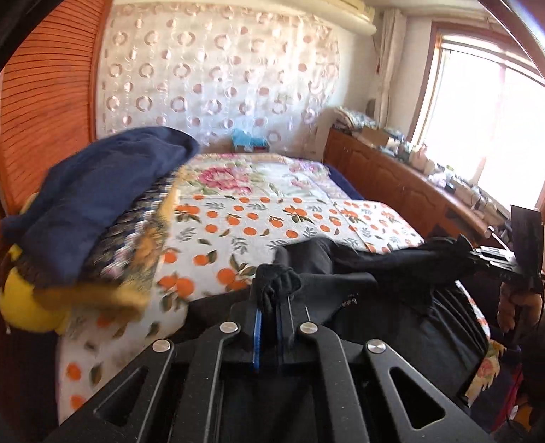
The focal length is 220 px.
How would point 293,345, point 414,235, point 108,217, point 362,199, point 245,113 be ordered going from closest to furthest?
point 293,345, point 108,217, point 414,235, point 362,199, point 245,113

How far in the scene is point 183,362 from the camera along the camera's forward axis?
0.189ft

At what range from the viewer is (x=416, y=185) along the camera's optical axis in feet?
4.27

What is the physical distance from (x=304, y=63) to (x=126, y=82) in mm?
1593

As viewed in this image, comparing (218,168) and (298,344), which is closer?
(298,344)

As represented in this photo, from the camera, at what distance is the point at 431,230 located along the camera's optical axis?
1.19m

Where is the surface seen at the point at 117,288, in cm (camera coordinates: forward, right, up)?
(14.9, -13.5, -5.7)

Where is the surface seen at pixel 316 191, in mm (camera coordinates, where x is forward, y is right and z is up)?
(1168, 236, 162)

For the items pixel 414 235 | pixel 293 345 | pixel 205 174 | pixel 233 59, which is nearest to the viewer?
pixel 293 345

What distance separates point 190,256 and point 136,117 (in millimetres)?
1881

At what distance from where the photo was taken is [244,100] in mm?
1759

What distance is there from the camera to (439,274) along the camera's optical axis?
0.24 m

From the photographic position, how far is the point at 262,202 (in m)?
0.43

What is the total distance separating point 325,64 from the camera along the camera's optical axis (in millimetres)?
1697

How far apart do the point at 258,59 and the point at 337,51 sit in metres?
0.82

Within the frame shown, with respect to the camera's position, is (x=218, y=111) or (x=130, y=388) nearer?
(x=130, y=388)

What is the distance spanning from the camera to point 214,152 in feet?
6.36

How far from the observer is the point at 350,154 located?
1.92 metres

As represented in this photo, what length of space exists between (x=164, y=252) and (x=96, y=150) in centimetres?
16.8

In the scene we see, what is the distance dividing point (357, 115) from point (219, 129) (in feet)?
4.44

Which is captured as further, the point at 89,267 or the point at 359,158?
the point at 359,158

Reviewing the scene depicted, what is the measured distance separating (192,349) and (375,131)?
206.2 centimetres

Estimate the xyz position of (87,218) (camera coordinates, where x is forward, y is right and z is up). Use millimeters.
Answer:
(133, -151, 5)
